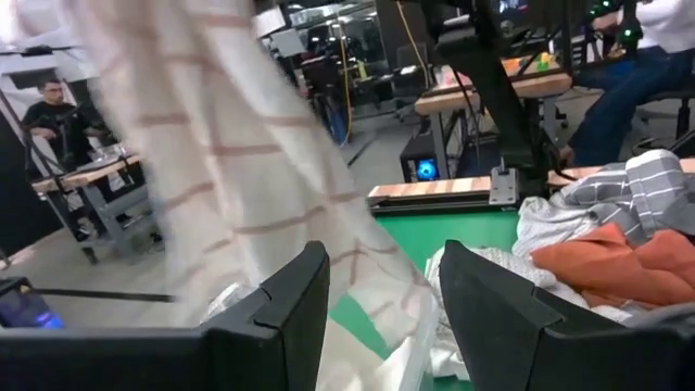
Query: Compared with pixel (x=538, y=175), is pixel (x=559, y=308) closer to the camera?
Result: yes
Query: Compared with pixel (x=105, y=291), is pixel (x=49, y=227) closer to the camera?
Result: no
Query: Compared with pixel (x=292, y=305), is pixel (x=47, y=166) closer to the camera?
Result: no
